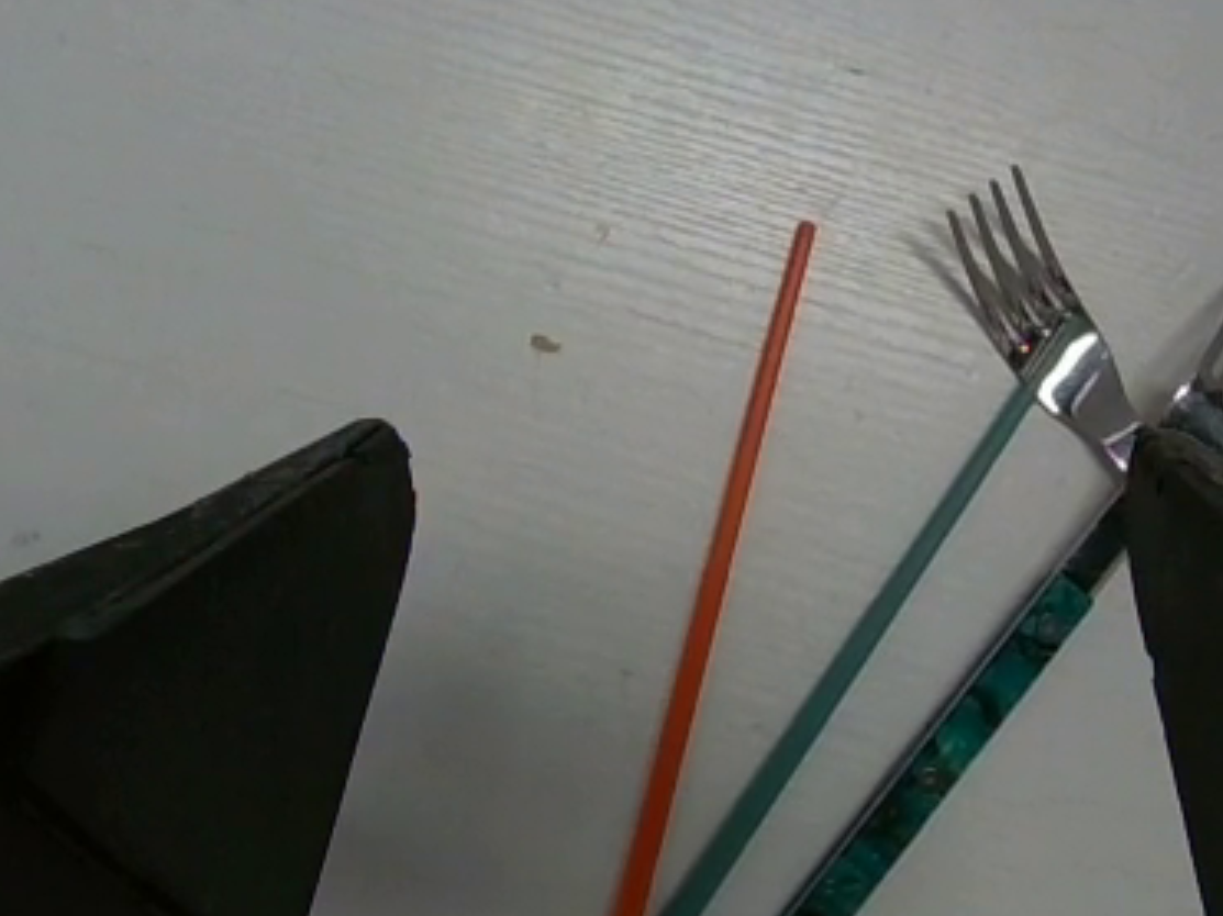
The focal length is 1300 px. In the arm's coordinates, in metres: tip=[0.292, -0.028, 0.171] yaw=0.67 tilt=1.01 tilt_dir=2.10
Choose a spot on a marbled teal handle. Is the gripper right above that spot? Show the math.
Marbled teal handle: pixel (1049, 614)
Going straight down, the gripper lands at: (649, 456)
Gap right in the image ≈ 0.095 m
Gap up in the image ≈ -0.038 m
Image right, in the arm's axes = (cos(yaw), sin(yaw)) = (cos(0.67), sin(0.67)) = (0.784, 0.621)
Image up, in the arm's axes = (-sin(yaw), cos(yaw)) = (-0.621, 0.784)
Move = gap right * image right + gap up * image up = 0.095 * (0.784, 0.621) + (-0.038) * (-0.621, 0.784) = (0.098, 0.029) m
Goal = tip + move = (0.292, -0.028) + (0.098, 0.029) = (0.390, 0.001) m
Distance to move = sqrt(0.098^2 + 0.029^2) = 0.102 m
Lined up (within 0.02 m)? 0.102 >= 0.02, so no
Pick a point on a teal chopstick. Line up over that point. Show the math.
Teal chopstick: pixel (697, 891)
Going straight down, the gripper lands at: (649, 456)
Gap right in the image ≈ 0.013 m
Gap up in the image ≈ -0.102 m
Image right, in the arm's axes = (cos(yaw), sin(yaw)) = (cos(0.67), sin(0.67)) = (0.784, 0.621)
Image up, in the arm's axes = (-sin(yaw), cos(yaw)) = (-0.621, 0.784)
Move = gap right * image right + gap up * image up = 0.013 * (0.784, 0.621) + (-0.102) * (-0.621, 0.784) = (0.074, -0.072) m
Goal = tip + move = (0.292, -0.028) + (0.074, -0.072) = (0.366, -0.100) m
Distance to move = sqrt(0.074^2 + (-0.072)^2) = 0.103 m
Lined up before moving (within 0.02 m)? 0.103 >= 0.02, so no
